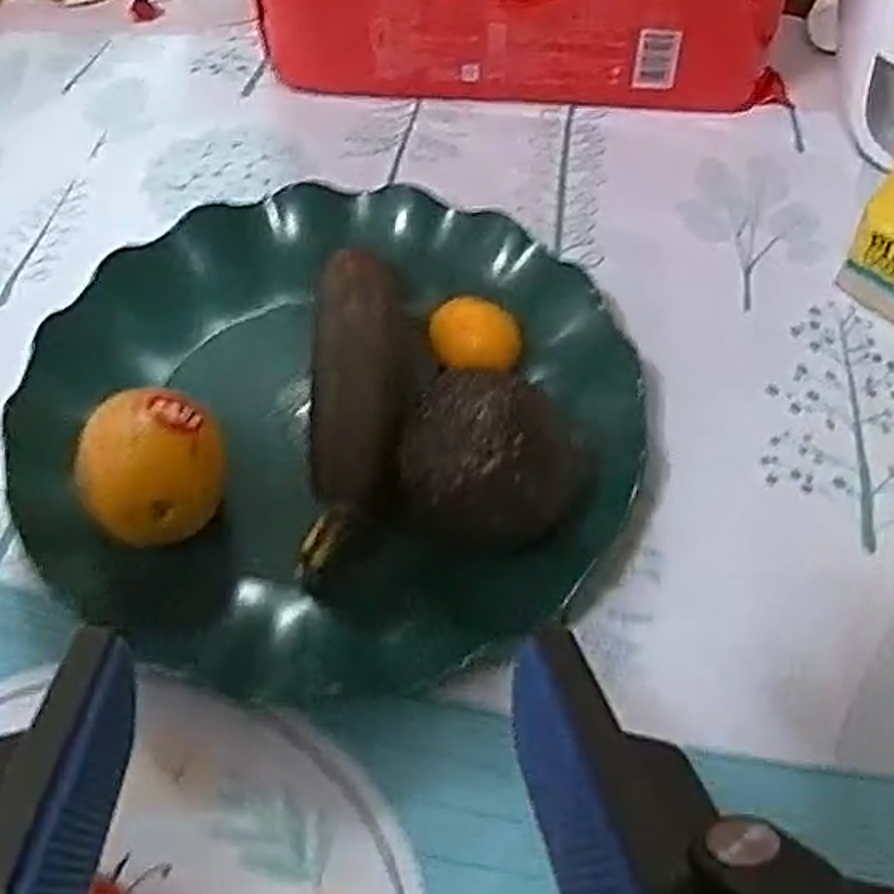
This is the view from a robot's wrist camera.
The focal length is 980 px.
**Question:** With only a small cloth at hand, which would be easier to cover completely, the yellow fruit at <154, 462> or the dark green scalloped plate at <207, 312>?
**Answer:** the yellow fruit

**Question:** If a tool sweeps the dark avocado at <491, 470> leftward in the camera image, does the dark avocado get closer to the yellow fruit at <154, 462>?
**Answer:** yes

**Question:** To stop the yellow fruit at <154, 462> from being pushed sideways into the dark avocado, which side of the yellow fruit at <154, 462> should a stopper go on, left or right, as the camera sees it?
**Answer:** right

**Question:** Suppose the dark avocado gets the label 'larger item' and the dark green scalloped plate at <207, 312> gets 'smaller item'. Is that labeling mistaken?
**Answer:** yes

